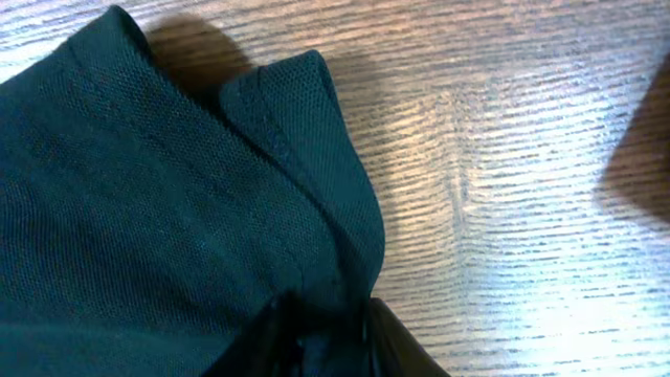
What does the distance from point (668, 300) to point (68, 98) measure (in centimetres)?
16.4

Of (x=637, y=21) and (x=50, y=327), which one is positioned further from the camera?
(x=50, y=327)

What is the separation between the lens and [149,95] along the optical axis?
8.0cm

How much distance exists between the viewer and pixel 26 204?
9.4 cm

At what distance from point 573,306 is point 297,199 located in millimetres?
82

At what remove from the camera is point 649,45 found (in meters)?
0.079

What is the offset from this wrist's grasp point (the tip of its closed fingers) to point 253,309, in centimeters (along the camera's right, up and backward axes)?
(-2.2, 0.0, -0.3)

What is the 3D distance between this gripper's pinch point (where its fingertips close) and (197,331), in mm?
39

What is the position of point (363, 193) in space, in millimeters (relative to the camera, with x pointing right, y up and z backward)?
(8, -1, -89)

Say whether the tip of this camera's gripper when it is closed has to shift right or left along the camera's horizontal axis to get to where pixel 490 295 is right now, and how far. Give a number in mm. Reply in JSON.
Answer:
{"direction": "right", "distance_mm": 45}

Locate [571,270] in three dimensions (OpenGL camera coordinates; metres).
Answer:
(0.066, -0.023, -0.092)

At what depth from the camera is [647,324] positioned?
9.3 centimetres

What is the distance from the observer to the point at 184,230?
3.74 inches

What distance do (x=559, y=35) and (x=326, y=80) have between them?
0.057 meters

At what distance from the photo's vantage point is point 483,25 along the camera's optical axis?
0.082 m

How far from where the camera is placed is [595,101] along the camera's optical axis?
83 mm

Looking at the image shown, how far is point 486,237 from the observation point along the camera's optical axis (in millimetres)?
92

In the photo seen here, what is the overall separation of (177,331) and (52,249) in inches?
1.65

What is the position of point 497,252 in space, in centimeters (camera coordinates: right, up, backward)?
(4.6, -1.8, -9.3)

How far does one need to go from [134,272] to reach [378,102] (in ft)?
0.274

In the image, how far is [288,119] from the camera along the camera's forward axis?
3.29 inches

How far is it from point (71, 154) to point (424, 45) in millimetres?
96
